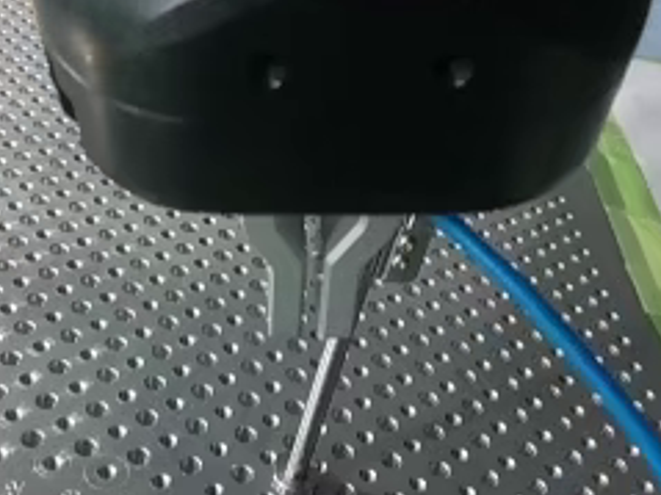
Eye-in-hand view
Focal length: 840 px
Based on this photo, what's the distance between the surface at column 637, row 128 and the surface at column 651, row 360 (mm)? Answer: 321 mm
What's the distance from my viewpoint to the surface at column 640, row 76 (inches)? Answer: 32.6 in
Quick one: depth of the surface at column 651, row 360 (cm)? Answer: 44.2 cm
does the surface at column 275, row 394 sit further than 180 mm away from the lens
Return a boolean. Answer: true
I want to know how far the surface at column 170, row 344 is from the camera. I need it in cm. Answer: 36.5 cm
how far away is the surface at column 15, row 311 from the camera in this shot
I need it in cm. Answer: 35.8 cm
